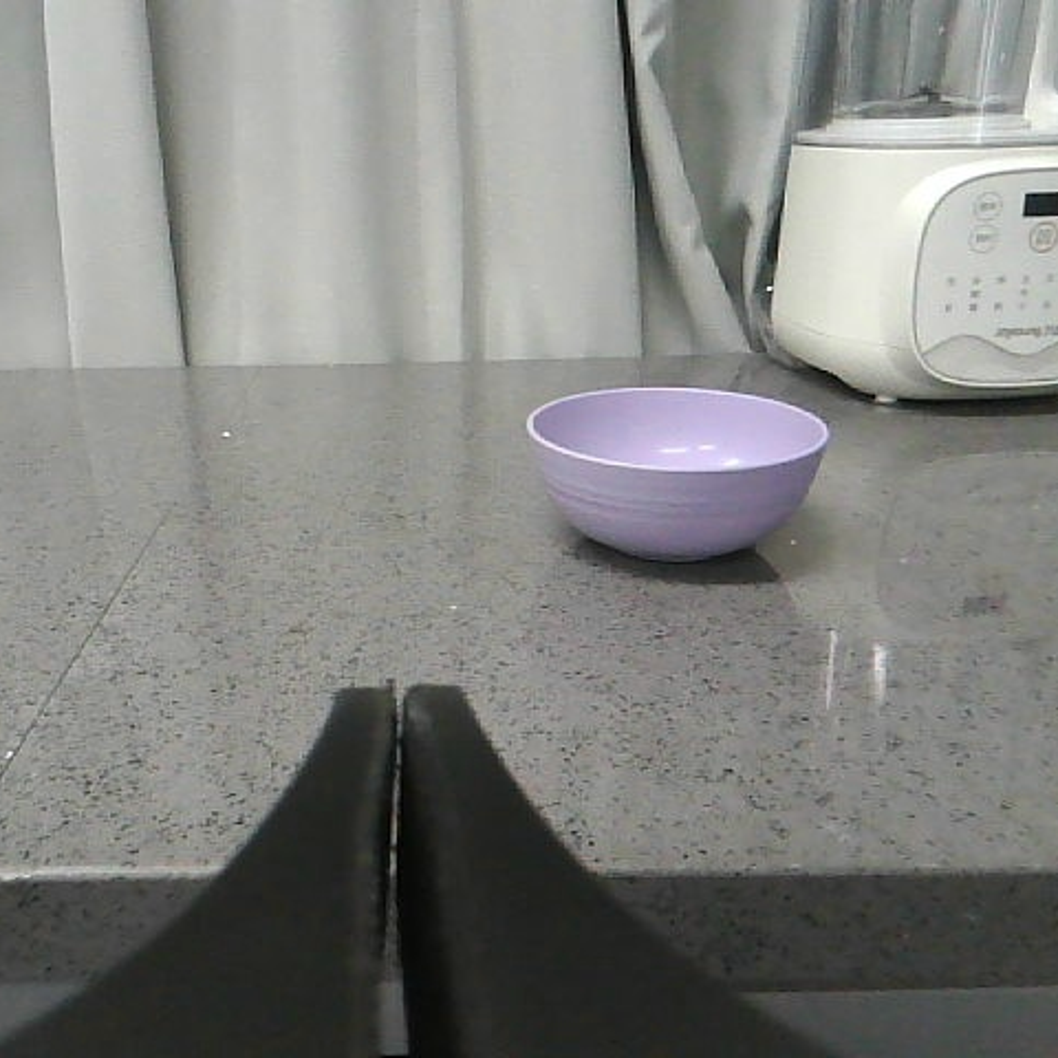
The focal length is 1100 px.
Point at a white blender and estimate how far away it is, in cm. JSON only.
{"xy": [944, 221], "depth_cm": 67.1}
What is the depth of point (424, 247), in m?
0.903
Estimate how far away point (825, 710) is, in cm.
38.5
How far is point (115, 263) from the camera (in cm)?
89.4
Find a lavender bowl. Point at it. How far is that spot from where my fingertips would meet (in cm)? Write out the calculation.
Where the fingertips would meet: at (403, 772), depth ≈ 12.0 cm
Lavender bowl: at (675, 474), depth ≈ 45.0 cm
Forward = object depth - fingertip depth = 45.0 - 12.0 = 33.0 cm
Right of the fingertips ≈ 11.1 cm
Down from the fingertips ≈ -3.9 cm
Straight-line distance = √(forward² + right² + down²) = √(33.0² + 11.1² + (-3.9)²) = 35.0 cm
